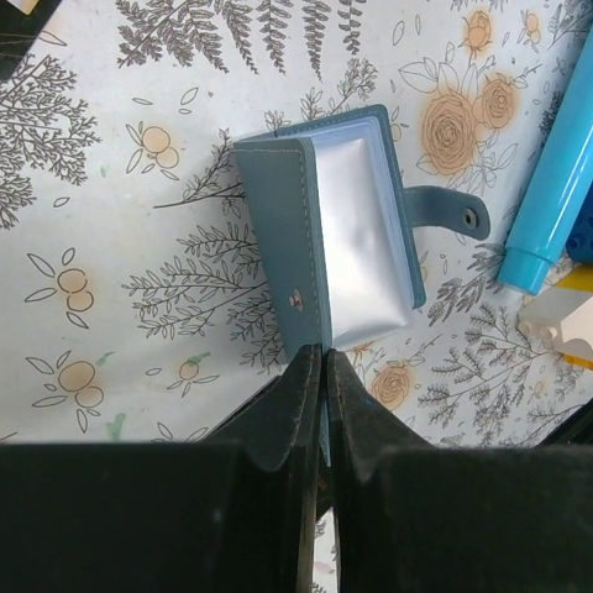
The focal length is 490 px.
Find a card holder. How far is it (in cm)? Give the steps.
Location: (334, 215)
Edges: (343, 114), (398, 329)
Apparent span = √((398 - 343)² + (329 - 114)²) = 222 px
True span ≈ 10.3 cm
Depth = focal length · true span / apparent span = 490 · 10.3 / 222 = 22.7 cm
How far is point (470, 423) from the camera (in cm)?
31.2
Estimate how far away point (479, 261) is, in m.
0.289
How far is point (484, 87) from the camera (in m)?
0.266
